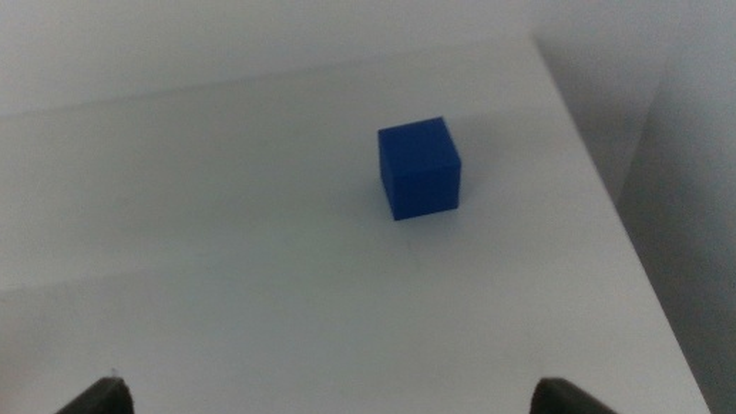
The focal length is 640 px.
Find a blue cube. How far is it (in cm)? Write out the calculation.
Location: (419, 168)
Edge pixels: (411, 124), (430, 213)
Size in pixels = √((430 − 411)² + (213 − 124)²) = 91 px
Real size ≈ 7.0 cm
Depth = focal length × real size ÷ size in pixels = 640 × 7.0 ÷ 91 = 49.2 cm
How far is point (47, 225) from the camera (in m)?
0.56
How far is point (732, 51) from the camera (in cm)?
56.1
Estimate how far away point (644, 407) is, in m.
0.40
